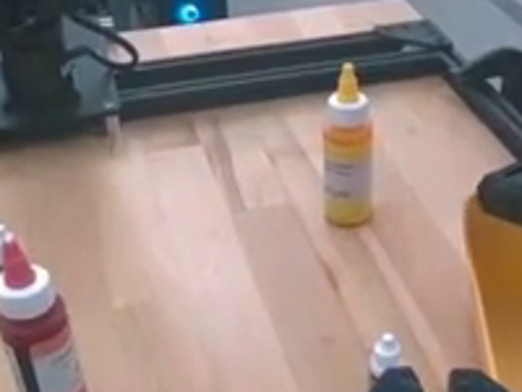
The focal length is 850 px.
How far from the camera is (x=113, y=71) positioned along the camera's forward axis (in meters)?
0.81

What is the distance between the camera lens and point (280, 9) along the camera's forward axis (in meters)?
3.35

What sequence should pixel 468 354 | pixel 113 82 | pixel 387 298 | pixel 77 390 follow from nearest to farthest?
pixel 77 390, pixel 468 354, pixel 387 298, pixel 113 82

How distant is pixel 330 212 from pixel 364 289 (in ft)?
0.28

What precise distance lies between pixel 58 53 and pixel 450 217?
349 millimetres

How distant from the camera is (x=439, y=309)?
0.54 meters

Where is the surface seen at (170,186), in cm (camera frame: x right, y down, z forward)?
(-6.9, -0.6, 68.3)

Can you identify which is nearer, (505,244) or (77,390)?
(77,390)

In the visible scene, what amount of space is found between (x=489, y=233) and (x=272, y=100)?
0.32 m

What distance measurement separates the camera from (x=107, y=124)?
29.80 inches

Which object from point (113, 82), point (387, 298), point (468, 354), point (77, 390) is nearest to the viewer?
point (77, 390)

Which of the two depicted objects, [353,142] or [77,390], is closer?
[77,390]

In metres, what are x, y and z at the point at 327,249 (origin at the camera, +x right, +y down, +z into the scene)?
(0.048, 0.039, 0.602)

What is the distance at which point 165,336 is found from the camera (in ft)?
1.76

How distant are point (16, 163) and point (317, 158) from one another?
24.6cm

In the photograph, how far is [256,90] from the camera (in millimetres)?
797

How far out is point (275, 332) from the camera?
1.749 ft

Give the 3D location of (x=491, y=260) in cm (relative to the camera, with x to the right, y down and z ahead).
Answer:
(15.0, 4.1, 53.8)

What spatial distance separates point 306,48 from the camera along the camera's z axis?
84.8 centimetres

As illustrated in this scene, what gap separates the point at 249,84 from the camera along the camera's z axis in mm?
794

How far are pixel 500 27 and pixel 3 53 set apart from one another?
2.70 metres

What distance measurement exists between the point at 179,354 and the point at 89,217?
0.561ft
